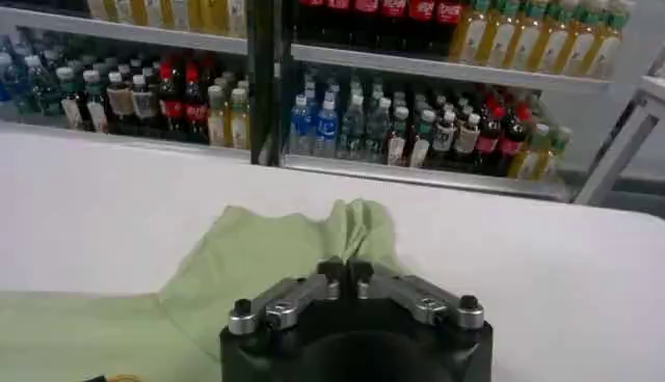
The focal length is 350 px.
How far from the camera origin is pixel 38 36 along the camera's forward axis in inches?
37.41

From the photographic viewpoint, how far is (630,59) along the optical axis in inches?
34.52

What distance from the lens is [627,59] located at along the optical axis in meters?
0.882
